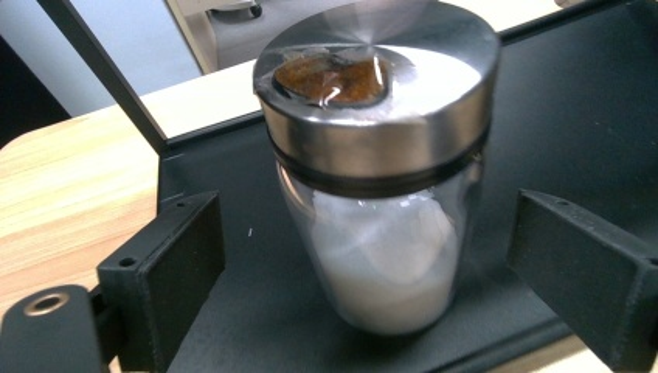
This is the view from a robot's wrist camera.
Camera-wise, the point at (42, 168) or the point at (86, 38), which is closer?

The point at (86, 38)

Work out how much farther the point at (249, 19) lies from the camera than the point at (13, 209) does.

Approximately 166.0 cm

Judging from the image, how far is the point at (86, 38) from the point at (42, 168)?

Approximately 14.7 cm

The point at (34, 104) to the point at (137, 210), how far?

Approximately 109.4 cm

